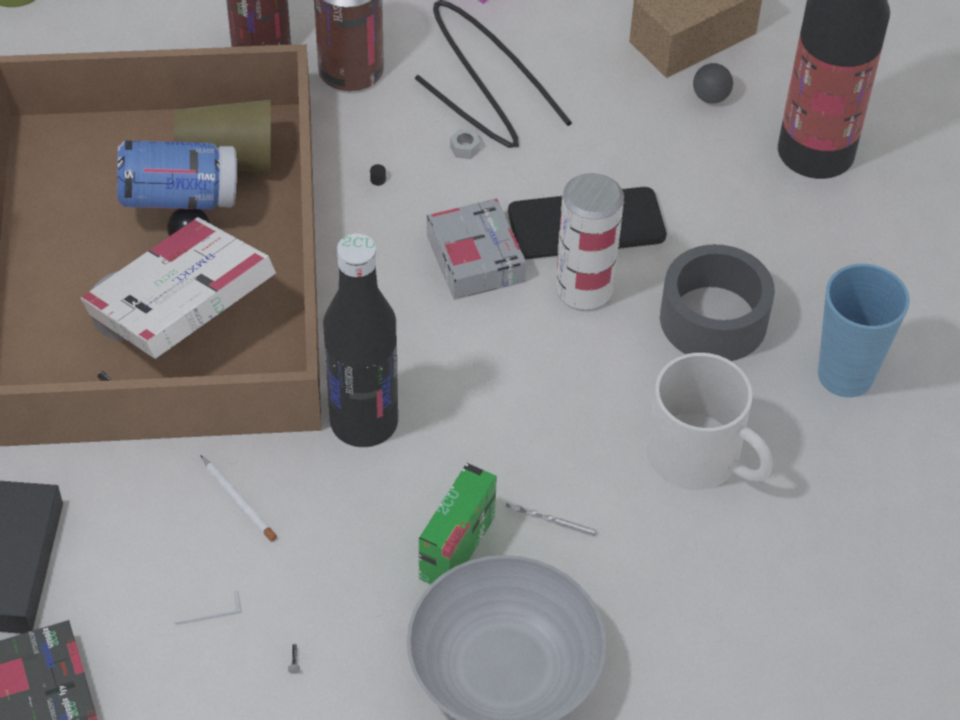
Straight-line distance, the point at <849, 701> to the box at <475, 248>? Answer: 53 cm
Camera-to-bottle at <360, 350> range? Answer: 162 cm
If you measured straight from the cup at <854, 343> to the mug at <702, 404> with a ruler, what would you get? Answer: 14 cm
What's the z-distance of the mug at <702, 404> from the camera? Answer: 175 cm
